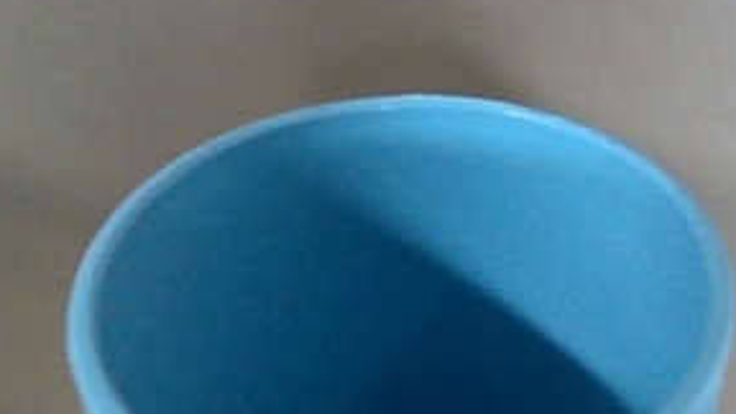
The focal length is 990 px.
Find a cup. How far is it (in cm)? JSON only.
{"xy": [399, 343], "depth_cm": 16.4}
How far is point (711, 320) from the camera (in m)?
0.114
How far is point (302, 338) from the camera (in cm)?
15.6
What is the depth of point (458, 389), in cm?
16.8
